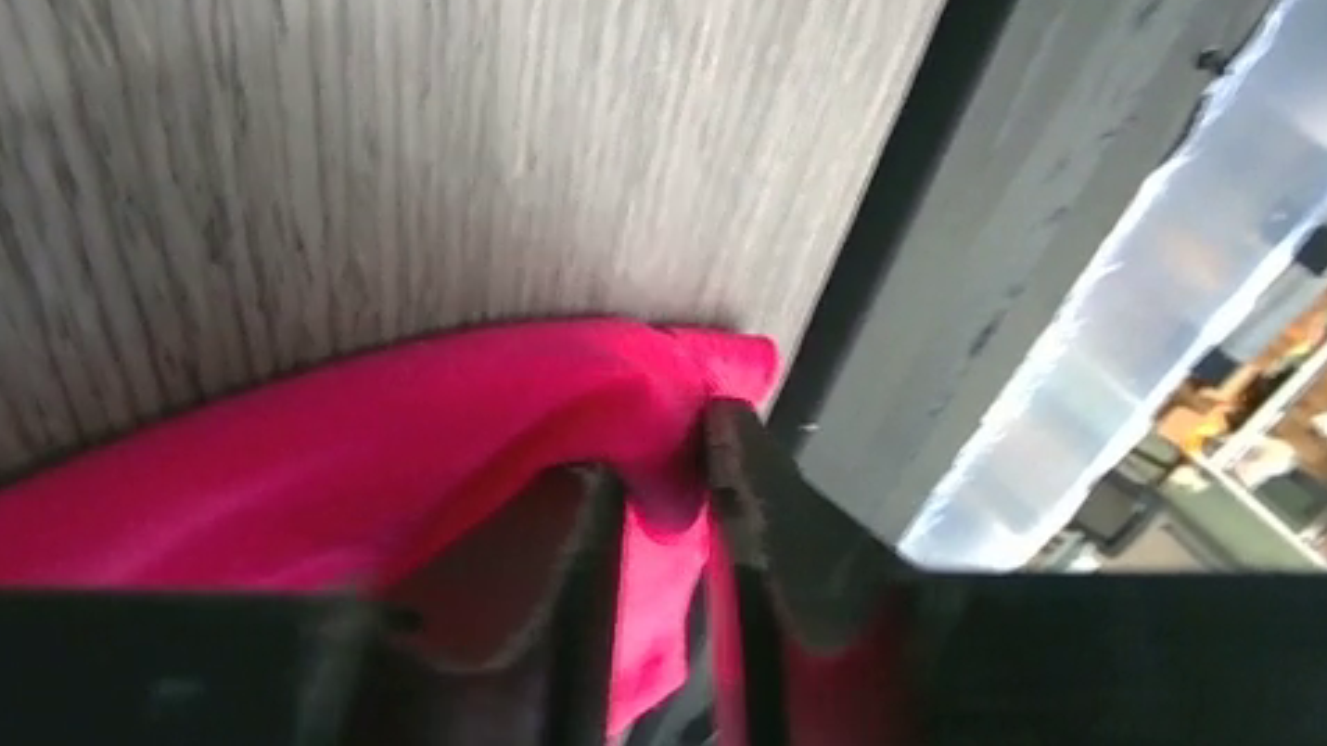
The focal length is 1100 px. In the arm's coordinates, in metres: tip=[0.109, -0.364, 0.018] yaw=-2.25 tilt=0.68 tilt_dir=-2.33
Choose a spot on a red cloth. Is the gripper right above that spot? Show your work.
Red cloth: at (340, 474)
Going straight down, the gripper lands at: (640, 378)
Gap right in the picture: about -0.042 m
Gap up in the picture: about 0.041 m (measured in the arm's xy plane; from this camera angle, the point appears below the landing spot)
Picture right, in the arm's axes = (cos(yaw), sin(yaw)) = (cos(-2.25), sin(-2.25)) = (-0.628, -0.778)
Picture up, in the arm's axes = (-sin(yaw), cos(yaw)) = (0.778, -0.628)
Move = gap right * picture right + gap up * picture up = -0.042 * (-0.628, -0.778) + 0.041 * (0.778, -0.628) = (0.058, 0.007) m
Goal = tip + move = (0.109, -0.364) + (0.058, 0.007) = (0.167, -0.357) m
Distance to move = sqrt(0.058^2 + 0.007^2) = 0.058 m
Lined up (within 0.02 m)? 0.058 >= 0.02, so no
